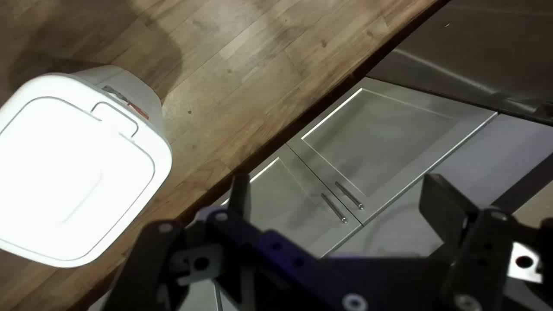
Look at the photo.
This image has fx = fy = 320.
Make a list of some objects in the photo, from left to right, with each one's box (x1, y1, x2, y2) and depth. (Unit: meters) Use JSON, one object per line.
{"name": "white plastic trash can", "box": [0, 66, 172, 267], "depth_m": 0.634}
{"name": "grey kitchen cabinet", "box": [249, 145, 361, 257], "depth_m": 1.003}
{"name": "grey kitchen cabinet", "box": [288, 78, 496, 224], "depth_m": 0.940}
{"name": "grey kitchen cabinet", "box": [336, 115, 553, 257], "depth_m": 0.671}

